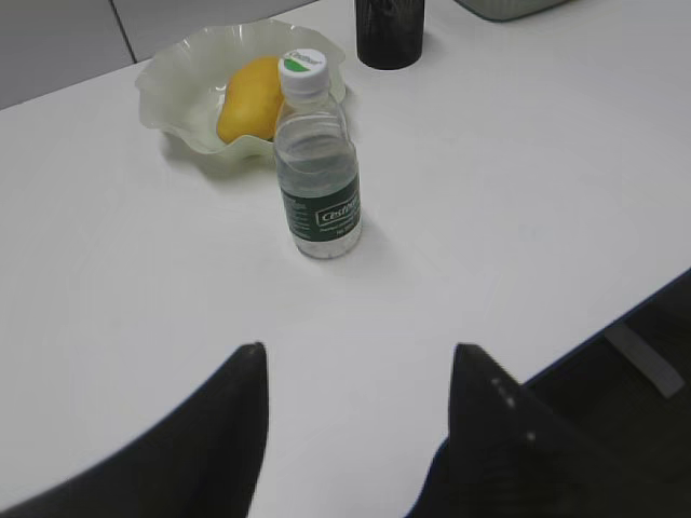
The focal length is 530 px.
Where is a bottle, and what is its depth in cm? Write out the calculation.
Location: (315, 150)
Opposite edges: (276, 159), (354, 148)
Size in pixels = sqrt((354 - 276)^2 + (159 - 148)^2) = 79 px
Real size ≈ 5.5 cm
Depth = focal length * real size / size in pixels = 530 * 5.5 / 79 = 36.9 cm
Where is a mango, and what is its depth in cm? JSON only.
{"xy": [253, 101], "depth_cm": 50.5}
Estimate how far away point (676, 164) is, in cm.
48.4
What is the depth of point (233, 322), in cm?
40.2
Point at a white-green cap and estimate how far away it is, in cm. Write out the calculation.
Location: (303, 69)
Opposite edges: (300, 48), (308, 98)
Size in pixels = sqrt((308 - 300)^2 + (98 - 48)^2) = 51 px
Real size ≈ 3.3 cm
Depth = focal length * real size / size in pixels = 530 * 3.3 / 51 = 34.3 cm
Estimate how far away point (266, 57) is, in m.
0.549
